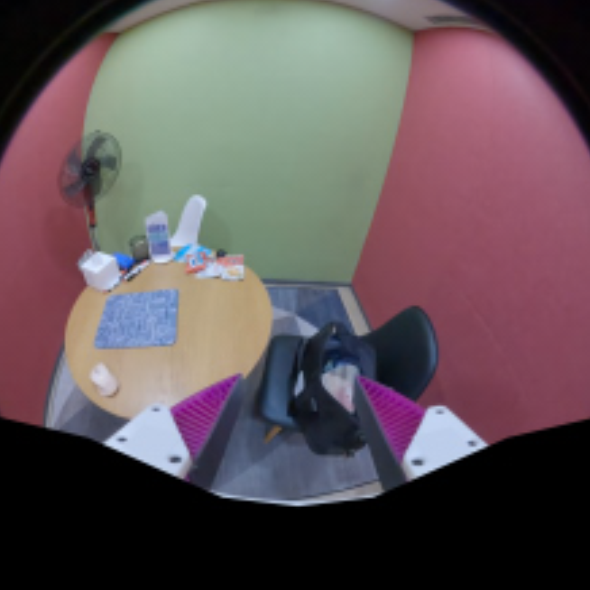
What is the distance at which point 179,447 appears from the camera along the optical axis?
0.220 ft

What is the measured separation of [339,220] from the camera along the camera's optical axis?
1.77 metres

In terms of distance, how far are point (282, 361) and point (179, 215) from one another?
130.4 centimetres

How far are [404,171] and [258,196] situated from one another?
1.03 meters

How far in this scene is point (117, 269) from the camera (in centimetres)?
75.0

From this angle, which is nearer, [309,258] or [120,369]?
[120,369]

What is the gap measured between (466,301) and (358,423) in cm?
81.1

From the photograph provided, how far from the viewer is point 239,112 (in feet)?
3.71

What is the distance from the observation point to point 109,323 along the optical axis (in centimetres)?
59.5

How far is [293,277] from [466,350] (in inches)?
59.56

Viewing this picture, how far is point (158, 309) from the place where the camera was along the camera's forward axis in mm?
690

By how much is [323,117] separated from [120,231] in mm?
1754

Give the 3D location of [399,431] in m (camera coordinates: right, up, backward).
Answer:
(0.046, -0.061, -0.084)

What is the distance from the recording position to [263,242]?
71.23 inches

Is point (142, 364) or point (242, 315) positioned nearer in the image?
point (142, 364)

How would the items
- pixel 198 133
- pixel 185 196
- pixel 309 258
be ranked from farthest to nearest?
pixel 309 258 → pixel 185 196 → pixel 198 133

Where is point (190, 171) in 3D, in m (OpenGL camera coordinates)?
(-0.714, 0.835, -1.343)

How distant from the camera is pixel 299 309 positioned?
6.240ft

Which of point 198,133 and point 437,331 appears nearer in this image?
point 437,331

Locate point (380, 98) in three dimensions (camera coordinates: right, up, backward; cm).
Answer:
(59.0, 136.7, -112.5)

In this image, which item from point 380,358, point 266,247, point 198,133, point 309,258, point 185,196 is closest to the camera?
point 380,358

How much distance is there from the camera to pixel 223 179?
1.43 m

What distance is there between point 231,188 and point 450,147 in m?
1.42
